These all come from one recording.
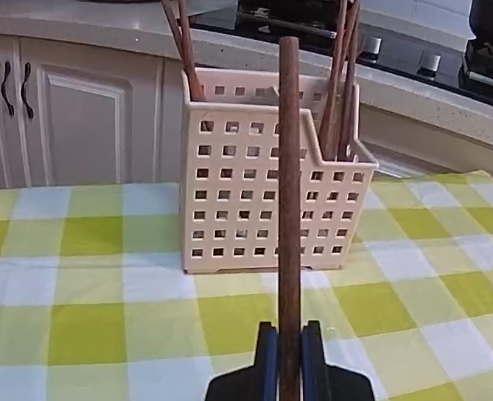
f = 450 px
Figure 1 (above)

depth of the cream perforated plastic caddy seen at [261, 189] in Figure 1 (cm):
33.1
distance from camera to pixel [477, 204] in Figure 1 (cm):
53.2
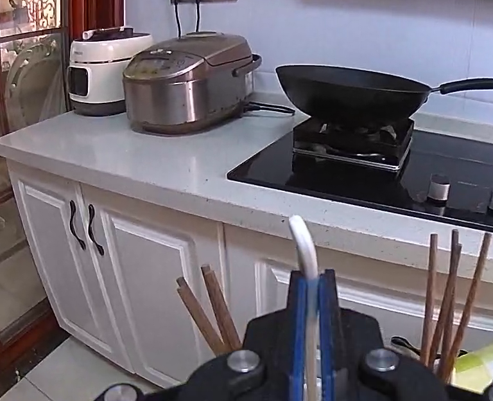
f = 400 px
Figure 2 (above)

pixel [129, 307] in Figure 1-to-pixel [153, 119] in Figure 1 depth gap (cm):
48.6
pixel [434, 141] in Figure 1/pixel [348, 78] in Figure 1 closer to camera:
pixel [348, 78] in Figure 1
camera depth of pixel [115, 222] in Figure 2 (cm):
81.4
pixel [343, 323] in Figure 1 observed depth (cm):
33.8
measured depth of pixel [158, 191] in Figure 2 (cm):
67.0
